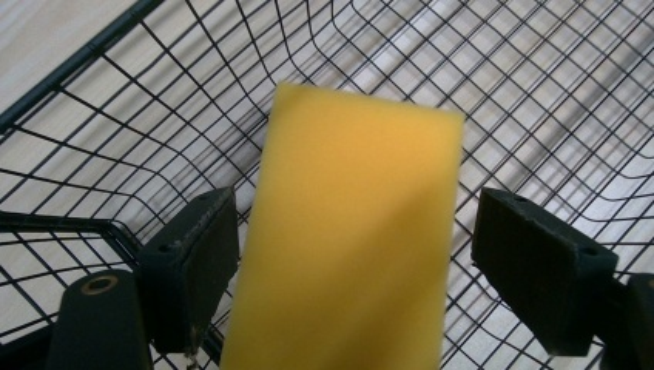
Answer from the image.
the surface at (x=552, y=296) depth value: 6.8 cm.
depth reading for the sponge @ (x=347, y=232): 10.8 cm.
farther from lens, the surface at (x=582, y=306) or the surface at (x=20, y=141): The surface at (x=20, y=141).
